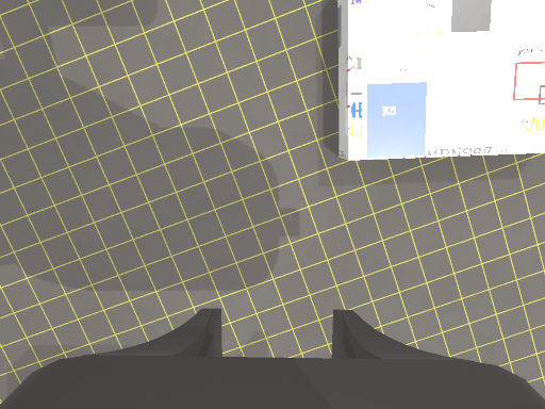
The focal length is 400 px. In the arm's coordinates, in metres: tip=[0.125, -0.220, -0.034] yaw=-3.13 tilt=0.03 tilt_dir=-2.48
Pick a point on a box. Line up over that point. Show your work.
Box: pixel (441, 78)
Where the gripper would land: (274, 267)
Gap right in the image ≈ 0.061 m
Gap up in the image ≈ 0.081 m
Image right, in the arm's axes = (cos(yaw), sin(yaw)) = (cos(-3.13), sin(-3.13)) = (-1.000, -0.012)
Image up, in the arm's axes = (-sin(yaw), cos(yaw)) = (0.012, -1.000)
Move = gap right * image right + gap up * image up = 0.061 * (-1.000, -0.012) + 0.081 * (0.012, -1.000) = (-0.060, -0.082) m
Goal = tip + move = (0.125, -0.220) + (-0.060, -0.082) = (0.065, -0.302) m
Length of the move = sqrt((-0.060)^2 + (-0.082)^2) = 0.102 m
Lined up before moving (within 0.02 m)? 0.102 >= 0.02, so no
